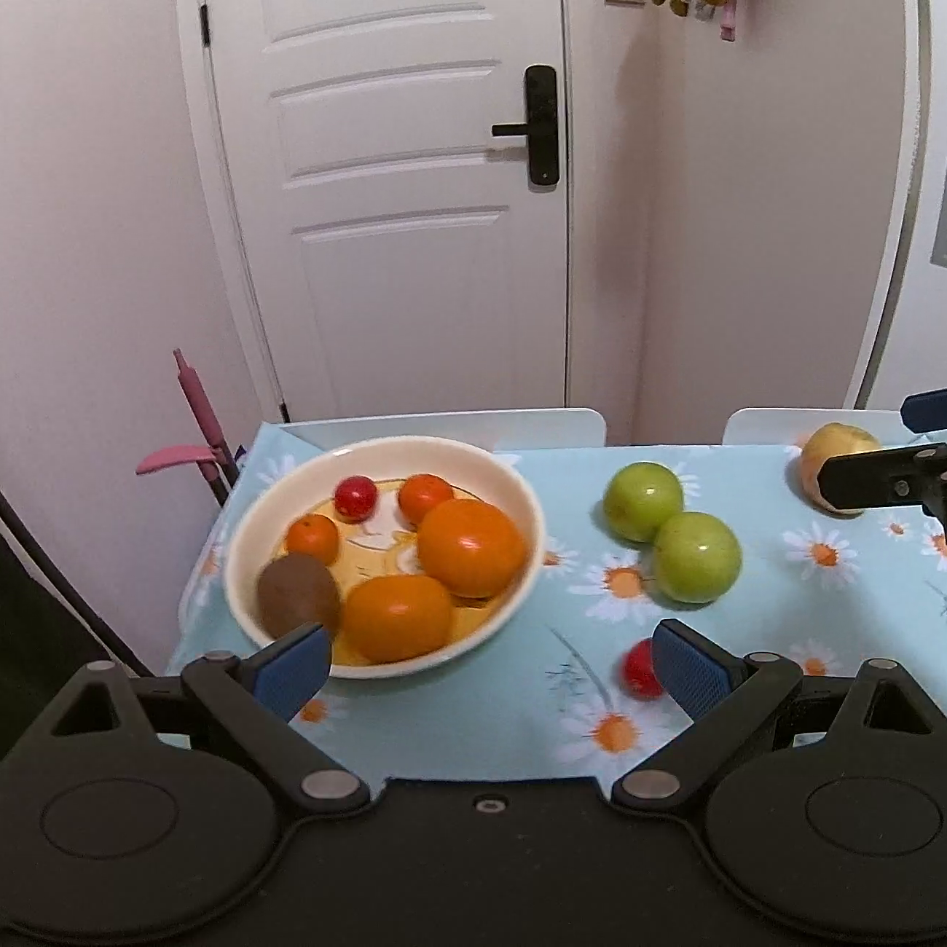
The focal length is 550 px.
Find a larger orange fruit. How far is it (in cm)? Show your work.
Position in the image: (395, 616)
Edges: (342, 618), (452, 618)
Span in pixels = 452 - 342 = 110 px
True span ≈ 5.6 cm
Depth = focal length * true span / span in pixels = 550 * 5.6 / 110 = 28.0 cm
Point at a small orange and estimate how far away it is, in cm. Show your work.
Position in the image: (471, 547)
Edges: (426, 514), (512, 578)
Span in pixels = sqrt((512 - 426)^2 + (578 - 514)^2) = 107 px
True span ≈ 6.0 cm
Depth = focal length * true span / span in pixels = 550 * 6.0 / 107 = 30.8 cm
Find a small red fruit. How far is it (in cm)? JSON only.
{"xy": [637, 672], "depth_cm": 26.3}
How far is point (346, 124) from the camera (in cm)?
92.5
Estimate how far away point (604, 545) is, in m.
0.357
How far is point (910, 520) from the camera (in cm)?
35.5
